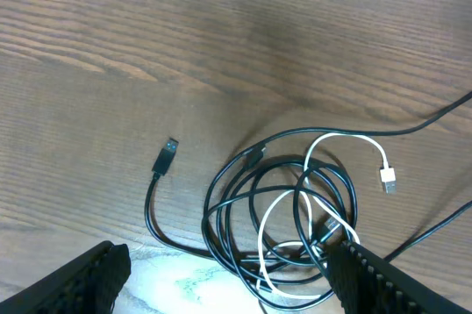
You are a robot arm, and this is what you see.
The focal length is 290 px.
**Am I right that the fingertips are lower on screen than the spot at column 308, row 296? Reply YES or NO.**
NO

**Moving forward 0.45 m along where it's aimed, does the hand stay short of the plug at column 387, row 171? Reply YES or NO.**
NO

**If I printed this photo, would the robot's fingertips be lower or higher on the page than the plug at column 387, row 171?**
lower

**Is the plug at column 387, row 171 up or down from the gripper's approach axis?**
down

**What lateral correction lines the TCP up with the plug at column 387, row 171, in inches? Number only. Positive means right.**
7.0

